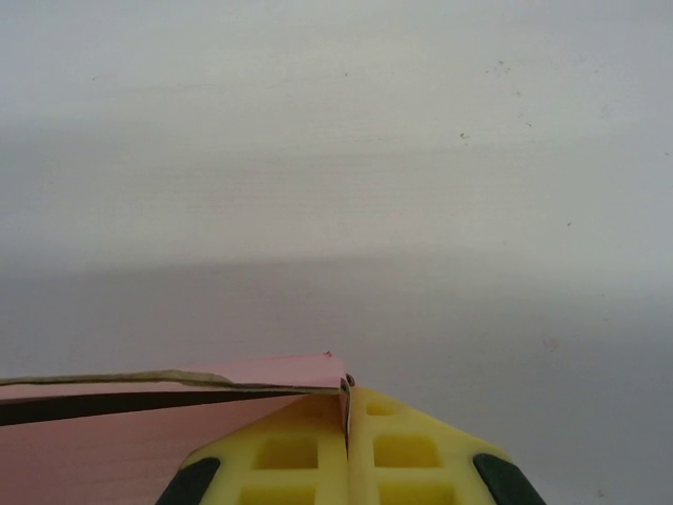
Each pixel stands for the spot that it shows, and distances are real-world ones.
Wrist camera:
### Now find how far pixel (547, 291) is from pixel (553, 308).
0.9 centimetres

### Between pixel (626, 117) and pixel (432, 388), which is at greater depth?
pixel (626, 117)

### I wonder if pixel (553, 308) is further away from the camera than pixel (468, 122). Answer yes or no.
no

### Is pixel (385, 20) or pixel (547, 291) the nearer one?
pixel (547, 291)

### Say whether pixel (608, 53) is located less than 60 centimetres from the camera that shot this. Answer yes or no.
yes

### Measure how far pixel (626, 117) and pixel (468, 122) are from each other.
9.8 centimetres

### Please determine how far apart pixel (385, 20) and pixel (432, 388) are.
26.7 centimetres

